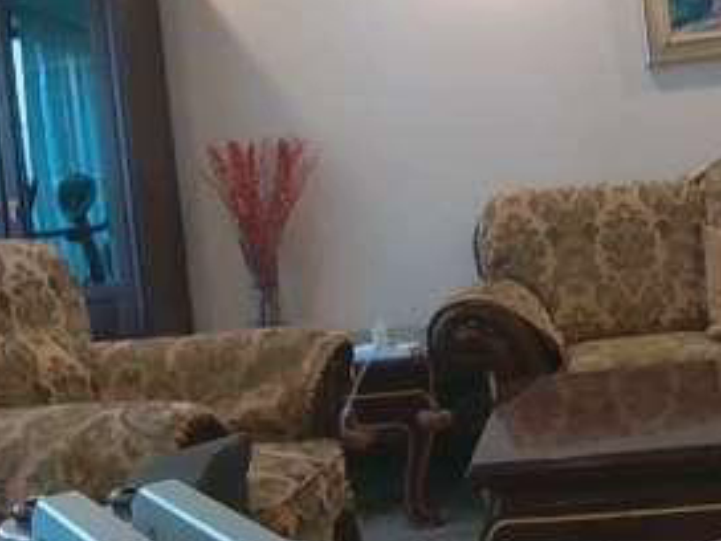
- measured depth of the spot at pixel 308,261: 3951 mm
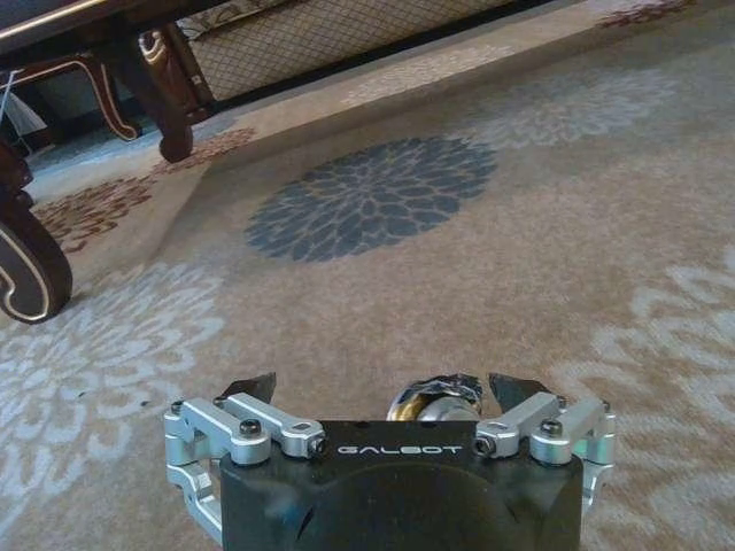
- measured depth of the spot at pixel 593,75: 789 mm
